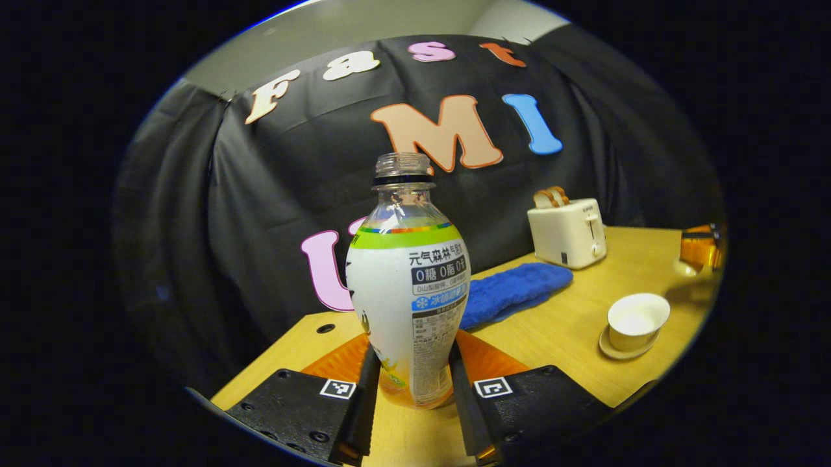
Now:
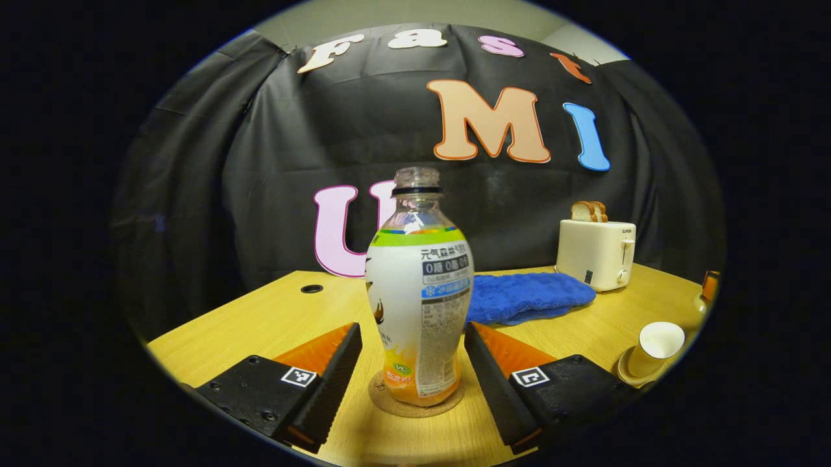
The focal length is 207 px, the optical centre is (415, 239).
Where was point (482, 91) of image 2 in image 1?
[423, 108]
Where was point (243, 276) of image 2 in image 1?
[261, 330]
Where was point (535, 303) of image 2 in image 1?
[513, 298]
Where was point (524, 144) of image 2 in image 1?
[474, 150]
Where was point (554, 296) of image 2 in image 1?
[531, 286]
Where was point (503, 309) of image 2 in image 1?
[486, 310]
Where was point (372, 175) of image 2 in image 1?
[347, 216]
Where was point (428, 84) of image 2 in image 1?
[372, 115]
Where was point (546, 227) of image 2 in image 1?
[515, 220]
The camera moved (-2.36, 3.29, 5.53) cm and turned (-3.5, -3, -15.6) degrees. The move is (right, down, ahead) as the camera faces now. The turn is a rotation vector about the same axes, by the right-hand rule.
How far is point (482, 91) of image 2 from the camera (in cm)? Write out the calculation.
Match in image 1: (423, 108)
Lens distortion: too large to triangulate
Depth ~ 44.1 cm
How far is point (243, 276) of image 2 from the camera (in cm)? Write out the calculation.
Match in image 1: (261, 330)
Lens distortion: too large to triangulate
Depth ~ 49.7 cm
